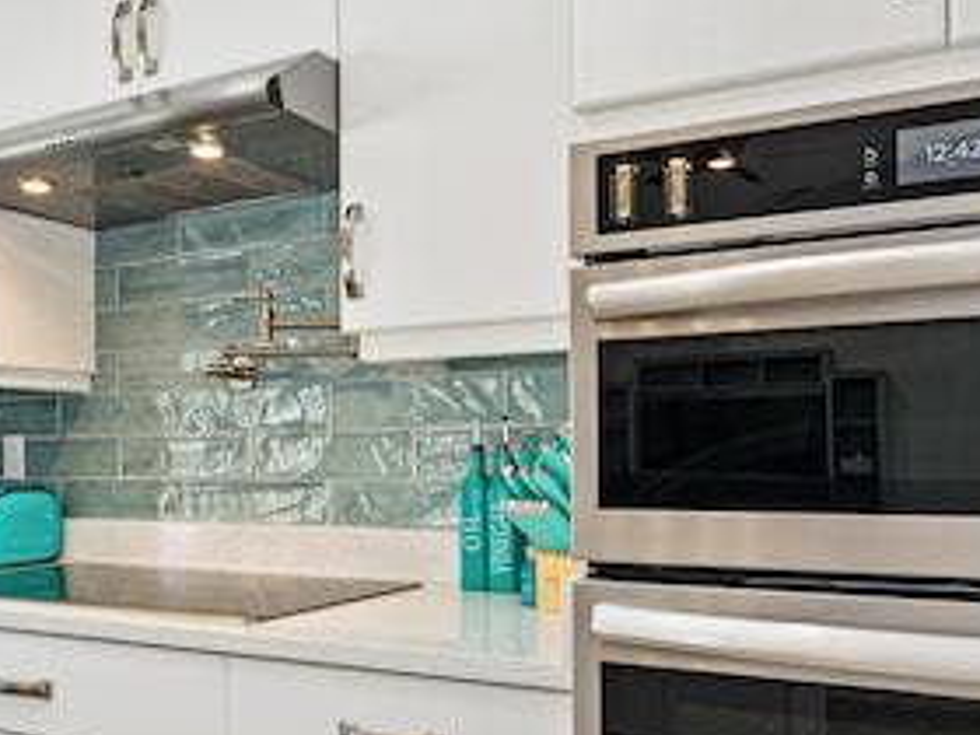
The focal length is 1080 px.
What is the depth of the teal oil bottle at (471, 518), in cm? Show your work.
Edge pixels: (474, 443), (474, 593)
True size ≈ 26.6 cm
Apparent size = 593 − 443 = 150 px
Distance = focal length × true size ÷ apparent size = 1080 × 26.6 ÷ 150 = 191.5 cm
